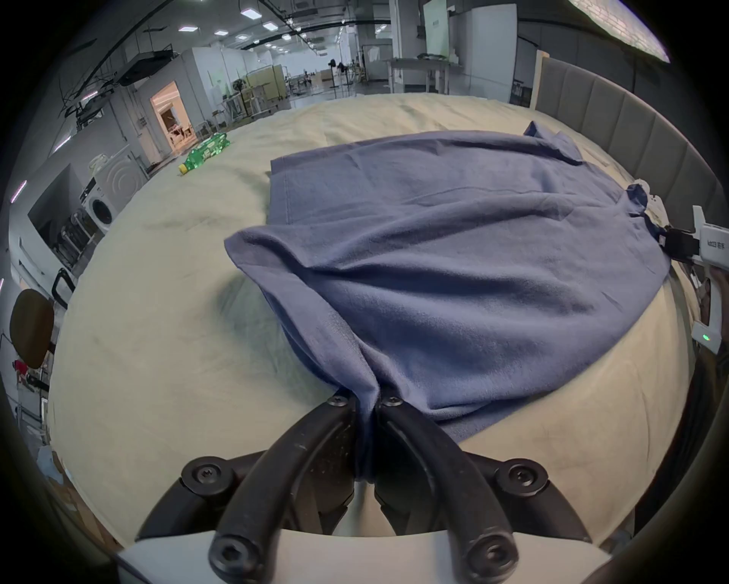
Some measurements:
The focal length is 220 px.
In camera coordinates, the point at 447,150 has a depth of eight inches.
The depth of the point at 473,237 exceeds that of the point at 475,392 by two inches.
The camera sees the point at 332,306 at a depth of five inches.
